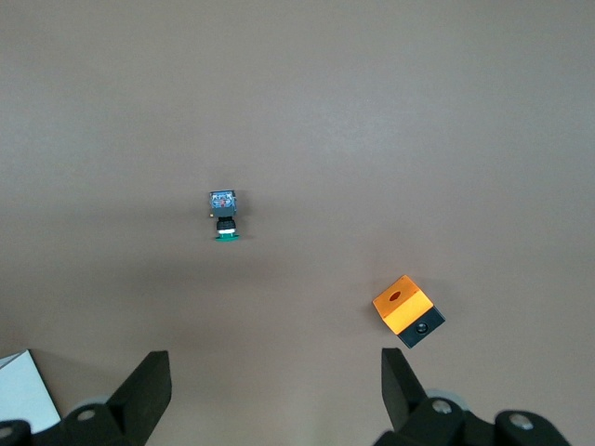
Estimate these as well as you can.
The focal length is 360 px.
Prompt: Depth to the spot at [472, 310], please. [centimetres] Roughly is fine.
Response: 62 cm

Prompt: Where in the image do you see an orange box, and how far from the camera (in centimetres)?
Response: [407, 309], 53 cm

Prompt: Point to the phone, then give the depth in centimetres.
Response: no phone in this image

